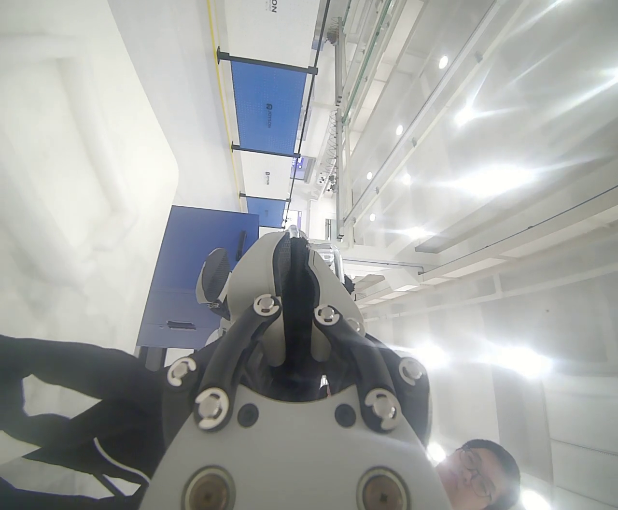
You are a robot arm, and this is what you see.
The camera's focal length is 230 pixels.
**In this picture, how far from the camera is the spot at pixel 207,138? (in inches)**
101.1in

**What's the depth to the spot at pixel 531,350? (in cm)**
356.5cm

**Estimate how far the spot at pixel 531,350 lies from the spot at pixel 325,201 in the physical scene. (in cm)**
567.4cm

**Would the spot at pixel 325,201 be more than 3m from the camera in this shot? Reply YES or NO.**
YES

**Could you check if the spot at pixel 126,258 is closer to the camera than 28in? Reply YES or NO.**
YES

